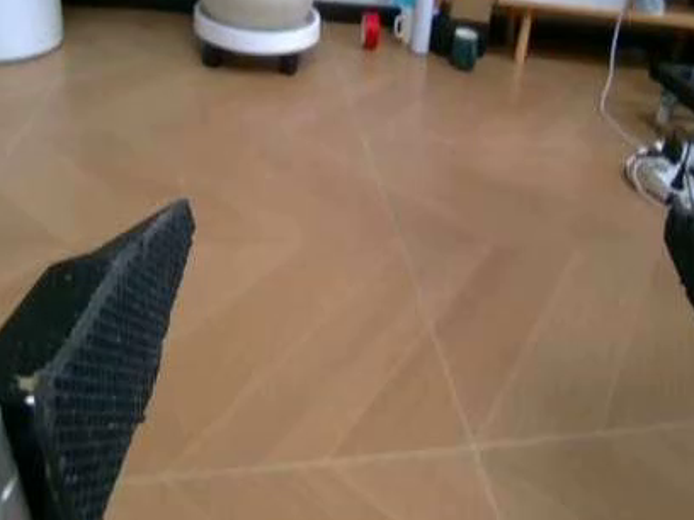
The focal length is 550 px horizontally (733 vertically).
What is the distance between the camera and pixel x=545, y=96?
1755 millimeters
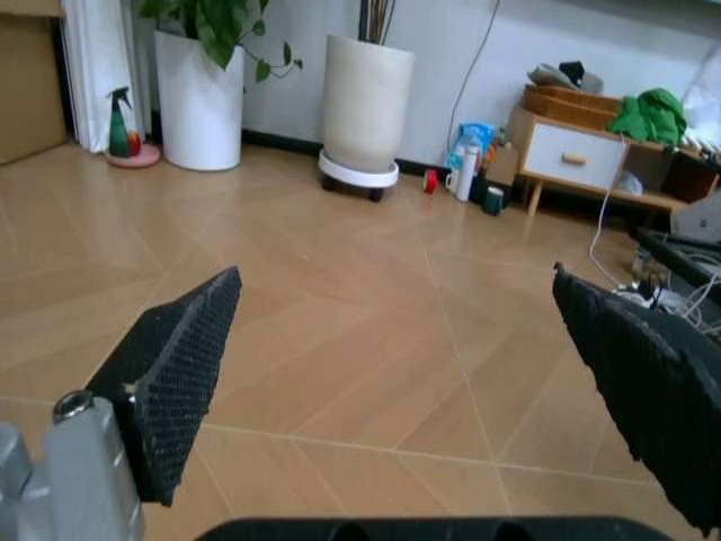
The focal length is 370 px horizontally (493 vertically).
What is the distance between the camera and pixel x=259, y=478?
625 millimeters
